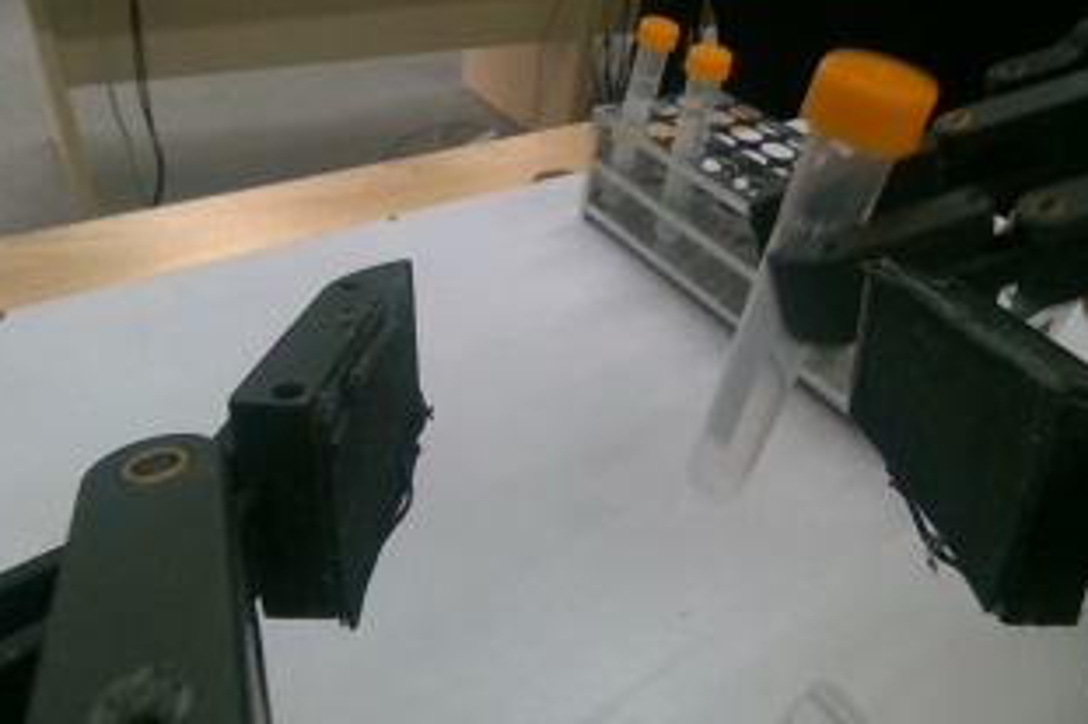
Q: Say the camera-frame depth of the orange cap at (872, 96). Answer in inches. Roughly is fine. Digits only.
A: 5
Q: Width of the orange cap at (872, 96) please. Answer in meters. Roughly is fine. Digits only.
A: 0.02
